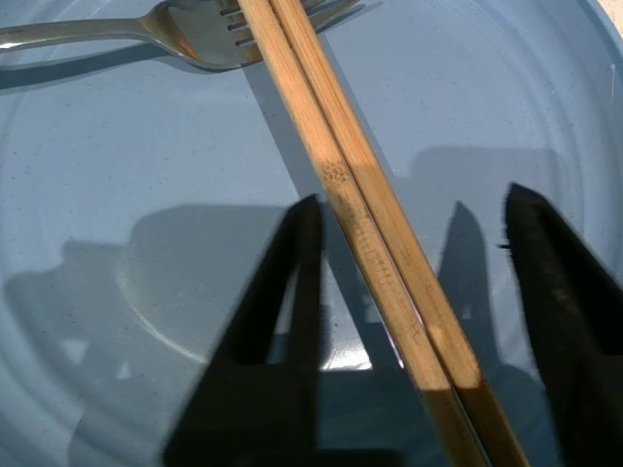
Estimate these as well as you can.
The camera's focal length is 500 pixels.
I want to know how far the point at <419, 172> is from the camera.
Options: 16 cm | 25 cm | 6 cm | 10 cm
16 cm
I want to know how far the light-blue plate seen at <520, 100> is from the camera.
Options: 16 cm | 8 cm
16 cm
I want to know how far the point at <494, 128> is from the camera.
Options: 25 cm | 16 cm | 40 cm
16 cm
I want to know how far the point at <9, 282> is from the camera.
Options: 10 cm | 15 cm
15 cm
